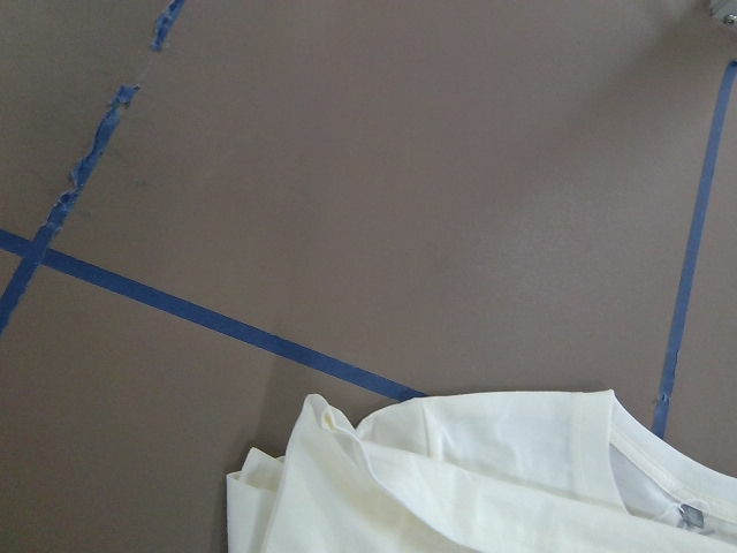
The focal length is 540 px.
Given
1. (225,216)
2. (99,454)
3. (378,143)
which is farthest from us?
(378,143)

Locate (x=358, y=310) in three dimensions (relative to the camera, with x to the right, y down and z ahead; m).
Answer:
(-0.006, 0.019, 0.332)

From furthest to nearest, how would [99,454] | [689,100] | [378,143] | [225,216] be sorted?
[689,100], [378,143], [225,216], [99,454]

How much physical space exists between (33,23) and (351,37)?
0.653 feet

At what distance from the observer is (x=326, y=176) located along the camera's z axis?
34.5 centimetres

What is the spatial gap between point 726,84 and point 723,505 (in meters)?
0.321

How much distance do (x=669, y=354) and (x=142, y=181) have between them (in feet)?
1.199

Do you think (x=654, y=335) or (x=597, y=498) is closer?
(x=597, y=498)

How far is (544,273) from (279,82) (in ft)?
0.715

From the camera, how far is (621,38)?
418mm

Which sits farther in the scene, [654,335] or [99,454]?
[654,335]

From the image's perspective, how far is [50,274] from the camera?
30.0 cm

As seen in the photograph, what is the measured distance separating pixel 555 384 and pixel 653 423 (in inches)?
2.96

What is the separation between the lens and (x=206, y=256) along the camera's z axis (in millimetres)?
320

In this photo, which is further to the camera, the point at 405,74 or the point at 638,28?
the point at 638,28

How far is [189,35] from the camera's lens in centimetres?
34.6

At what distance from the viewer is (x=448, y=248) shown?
0.352 m

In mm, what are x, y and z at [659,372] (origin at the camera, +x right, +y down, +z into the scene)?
(199, 64, 366)

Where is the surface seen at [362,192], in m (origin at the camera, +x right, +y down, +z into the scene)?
(-0.004, -0.056, 0.348)

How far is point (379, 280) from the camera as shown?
33.8cm

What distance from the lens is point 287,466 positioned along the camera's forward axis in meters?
0.298

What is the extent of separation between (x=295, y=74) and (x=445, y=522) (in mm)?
295

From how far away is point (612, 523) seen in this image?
334 millimetres
